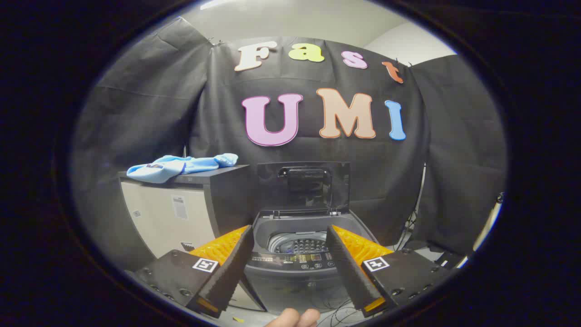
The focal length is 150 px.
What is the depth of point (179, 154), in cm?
61.6
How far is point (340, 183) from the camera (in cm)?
53.3
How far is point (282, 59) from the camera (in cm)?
66.0
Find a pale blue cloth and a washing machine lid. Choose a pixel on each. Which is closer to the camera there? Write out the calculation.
Pale blue cloth: pixel (170, 166), depth ≈ 21.7 cm
Washing machine lid: pixel (303, 186), depth ≈ 52.6 cm
Compare the depths: 21.7 < 52.6
Answer: pale blue cloth
